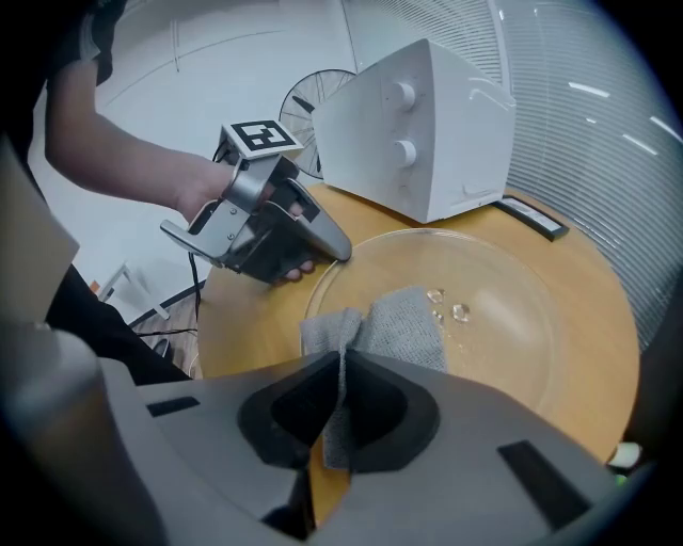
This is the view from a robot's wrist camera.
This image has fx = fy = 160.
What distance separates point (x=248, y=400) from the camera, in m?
0.047 m

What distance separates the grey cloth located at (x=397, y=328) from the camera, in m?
0.110 m

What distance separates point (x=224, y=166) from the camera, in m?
0.118 m

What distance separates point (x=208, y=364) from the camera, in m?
0.125 m

